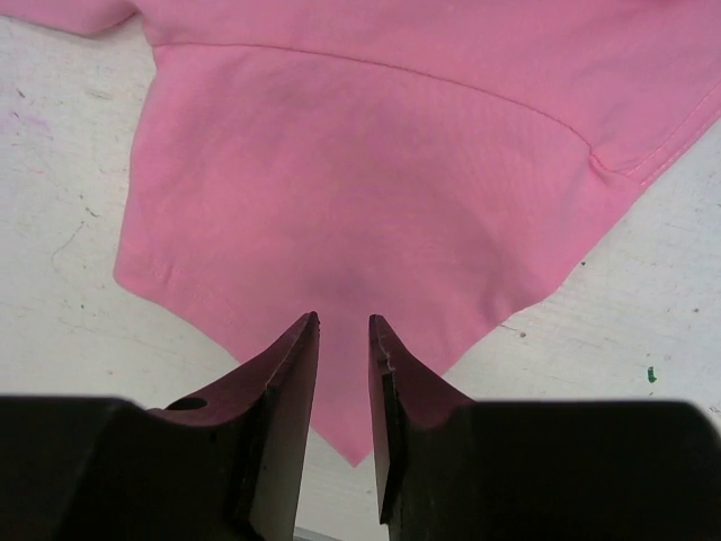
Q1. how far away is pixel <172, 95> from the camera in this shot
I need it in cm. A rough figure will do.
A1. ~18 centimetres.

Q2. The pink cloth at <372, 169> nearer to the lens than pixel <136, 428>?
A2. No.

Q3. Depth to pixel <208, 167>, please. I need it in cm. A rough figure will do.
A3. ~19 centimetres.

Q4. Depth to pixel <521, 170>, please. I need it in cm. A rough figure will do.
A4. ~18 centimetres.

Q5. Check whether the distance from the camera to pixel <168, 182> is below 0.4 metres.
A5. Yes.

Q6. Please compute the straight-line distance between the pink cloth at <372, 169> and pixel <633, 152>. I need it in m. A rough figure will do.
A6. ~0.10 metres.

